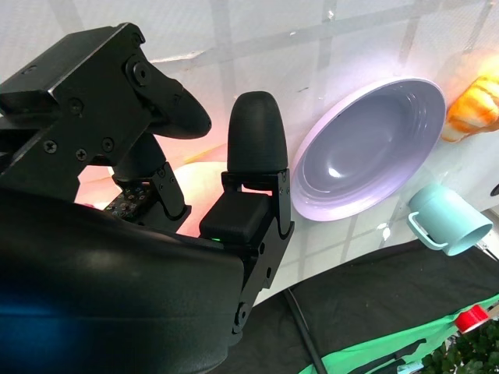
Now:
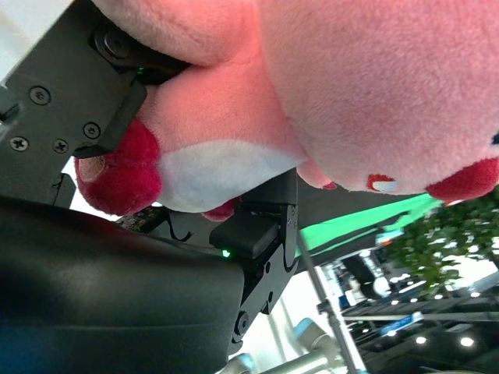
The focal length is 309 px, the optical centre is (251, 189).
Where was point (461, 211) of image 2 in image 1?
[482, 342]
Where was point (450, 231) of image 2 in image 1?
[477, 366]
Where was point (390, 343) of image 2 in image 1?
out of view
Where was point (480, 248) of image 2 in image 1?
out of view
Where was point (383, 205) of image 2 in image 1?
[398, 331]
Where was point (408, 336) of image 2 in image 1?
out of view
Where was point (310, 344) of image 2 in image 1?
out of view
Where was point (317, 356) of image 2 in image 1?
out of view
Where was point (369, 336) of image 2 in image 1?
out of view
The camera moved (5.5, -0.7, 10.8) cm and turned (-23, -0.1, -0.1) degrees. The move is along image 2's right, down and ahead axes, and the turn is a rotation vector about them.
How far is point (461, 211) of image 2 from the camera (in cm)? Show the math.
In image 1: (482, 342)
Lens distortion: small
With the camera's turn undone = (482, 342) rotated by (23, 0.1, 0.1) degrees = (459, 207)
Disparity in y = 207 − 211 = -4 px, too small to triangulate
Depth by eye ≈ 285.5 cm
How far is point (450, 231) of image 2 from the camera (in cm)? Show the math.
In image 1: (477, 366)
Lens distortion: small
With the camera's turn undone = (477, 366) rotated by (23, 0.1, 0.1) degrees = (449, 226)
Disparity in y = 226 − 231 = -5 px, too small to triangulate
Depth by eye ≈ 290.9 cm
